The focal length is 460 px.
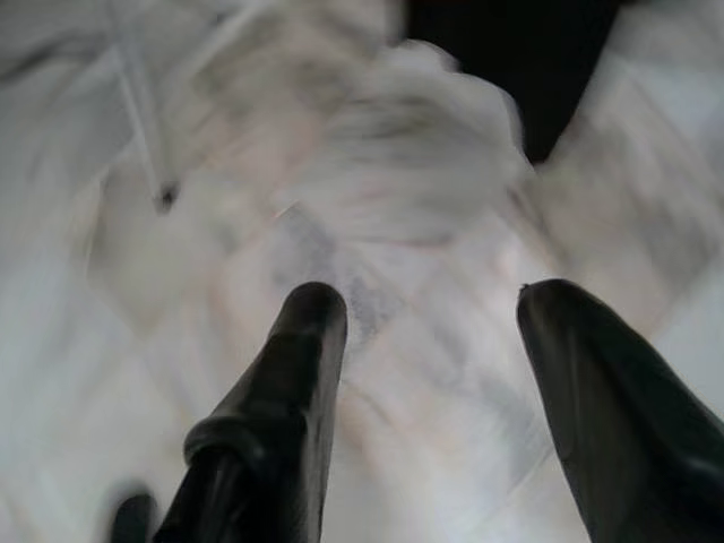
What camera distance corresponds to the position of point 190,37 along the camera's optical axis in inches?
37.70

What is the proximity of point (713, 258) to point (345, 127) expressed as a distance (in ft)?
2.15

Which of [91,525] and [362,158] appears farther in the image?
[362,158]

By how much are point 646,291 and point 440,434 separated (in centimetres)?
38.7

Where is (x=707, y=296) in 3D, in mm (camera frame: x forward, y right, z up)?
(688, 523, -45)

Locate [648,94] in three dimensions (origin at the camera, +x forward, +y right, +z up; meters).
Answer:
(0.849, 0.536, 0.325)

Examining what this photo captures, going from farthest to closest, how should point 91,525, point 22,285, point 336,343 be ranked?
1. point 22,285
2. point 91,525
3. point 336,343

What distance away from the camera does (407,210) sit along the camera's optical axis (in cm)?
79.6

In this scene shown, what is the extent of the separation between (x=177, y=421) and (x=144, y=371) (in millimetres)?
103

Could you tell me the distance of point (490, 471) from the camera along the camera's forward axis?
62.3cm

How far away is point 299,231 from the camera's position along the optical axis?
31.10 inches

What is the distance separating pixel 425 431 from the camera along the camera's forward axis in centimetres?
64.7

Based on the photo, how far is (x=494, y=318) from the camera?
697 millimetres

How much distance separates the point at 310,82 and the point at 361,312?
485mm

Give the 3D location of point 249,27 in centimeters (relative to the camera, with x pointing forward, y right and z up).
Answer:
(96.0, -24.1, 50.9)

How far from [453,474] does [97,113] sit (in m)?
0.93

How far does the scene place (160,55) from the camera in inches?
37.24

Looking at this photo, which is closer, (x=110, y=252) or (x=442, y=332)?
(x=442, y=332)

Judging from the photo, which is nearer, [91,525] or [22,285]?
[91,525]

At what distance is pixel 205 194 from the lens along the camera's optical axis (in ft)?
2.74

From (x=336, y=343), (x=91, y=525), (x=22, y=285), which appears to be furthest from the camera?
(x=22, y=285)

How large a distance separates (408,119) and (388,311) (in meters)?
0.38

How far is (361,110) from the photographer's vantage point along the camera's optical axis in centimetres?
87.1
